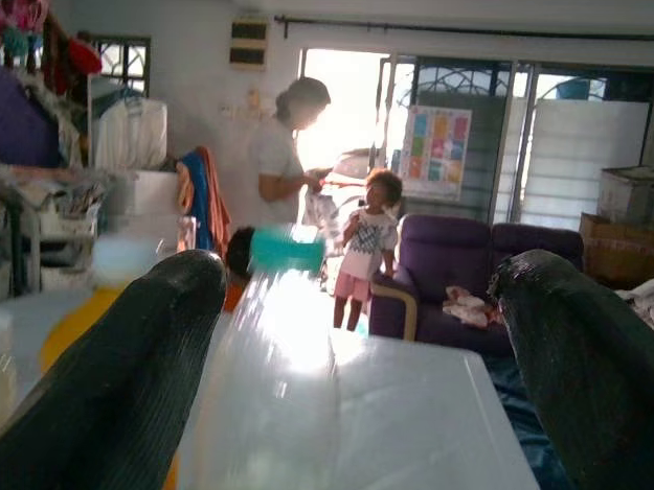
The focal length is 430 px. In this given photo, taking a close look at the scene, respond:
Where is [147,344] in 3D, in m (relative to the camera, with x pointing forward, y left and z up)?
(0.062, 0.027, -0.015)

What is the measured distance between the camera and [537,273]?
85mm

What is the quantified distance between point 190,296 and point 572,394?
0.070m

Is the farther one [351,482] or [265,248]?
[351,482]

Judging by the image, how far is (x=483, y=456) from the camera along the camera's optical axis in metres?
0.406

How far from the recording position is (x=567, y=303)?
7.2 cm

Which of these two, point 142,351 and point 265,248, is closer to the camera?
point 142,351

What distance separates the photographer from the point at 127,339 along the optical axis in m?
0.062

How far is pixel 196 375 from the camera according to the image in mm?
86

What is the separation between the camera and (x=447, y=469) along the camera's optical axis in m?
0.375

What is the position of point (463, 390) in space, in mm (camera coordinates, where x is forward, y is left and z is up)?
(543, -175, -187)

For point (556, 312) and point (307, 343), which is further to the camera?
point (307, 343)

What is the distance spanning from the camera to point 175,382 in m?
0.072

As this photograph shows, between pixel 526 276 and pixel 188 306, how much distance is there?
0.067 meters

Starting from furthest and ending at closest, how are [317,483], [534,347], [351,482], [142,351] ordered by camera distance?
[351,482], [317,483], [534,347], [142,351]

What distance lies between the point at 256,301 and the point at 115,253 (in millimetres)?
65

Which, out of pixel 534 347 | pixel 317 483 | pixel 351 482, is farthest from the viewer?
pixel 351 482

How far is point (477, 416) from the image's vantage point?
0.481 metres

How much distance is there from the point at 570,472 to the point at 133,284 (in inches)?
3.24

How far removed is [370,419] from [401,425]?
0.032 m

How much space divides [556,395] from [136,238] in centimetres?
16.4

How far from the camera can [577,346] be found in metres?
0.071

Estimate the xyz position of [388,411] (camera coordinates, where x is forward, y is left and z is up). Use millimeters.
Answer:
(465, -68, -183)
